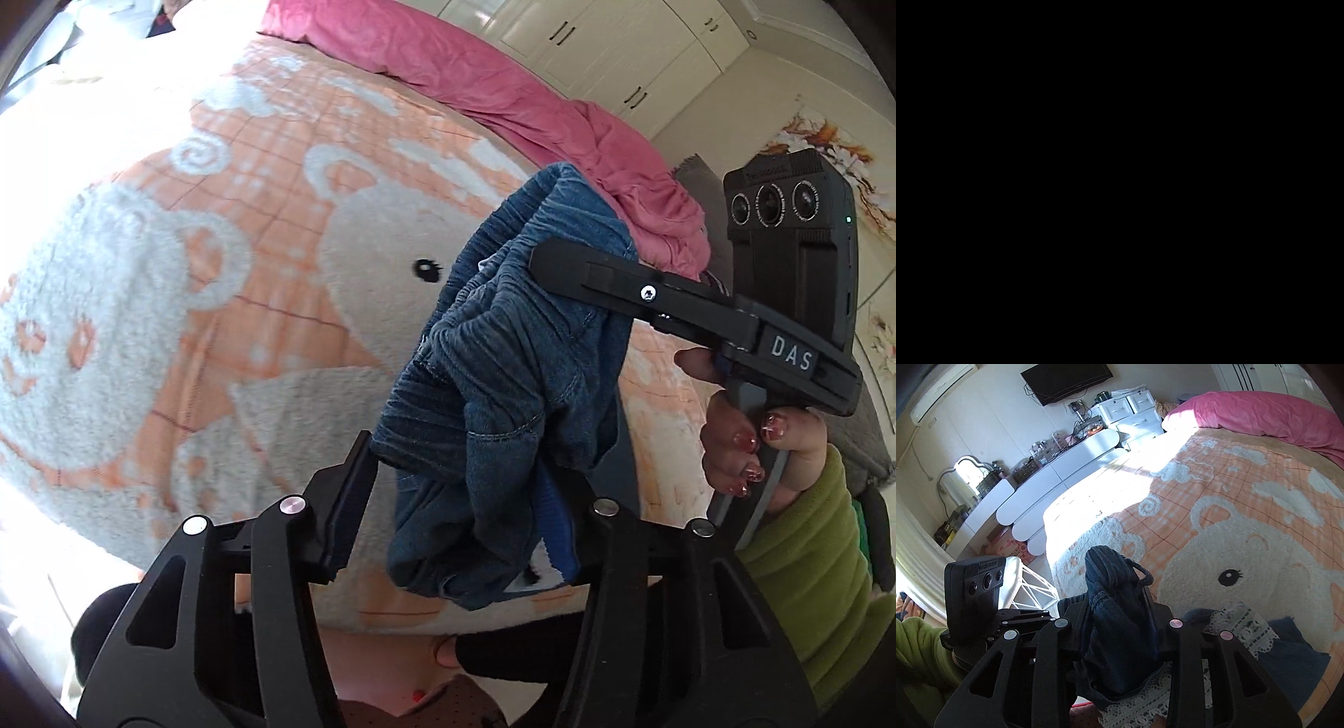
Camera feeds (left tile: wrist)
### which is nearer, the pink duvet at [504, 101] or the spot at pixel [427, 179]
The spot at pixel [427, 179].

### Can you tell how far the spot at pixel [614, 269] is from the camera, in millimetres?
~96mm.

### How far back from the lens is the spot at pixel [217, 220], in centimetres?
~18.3cm.

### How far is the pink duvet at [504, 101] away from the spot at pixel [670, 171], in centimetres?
~62.3cm.

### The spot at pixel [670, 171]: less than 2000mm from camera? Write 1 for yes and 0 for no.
1

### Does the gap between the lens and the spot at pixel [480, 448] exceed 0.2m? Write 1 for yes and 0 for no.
0

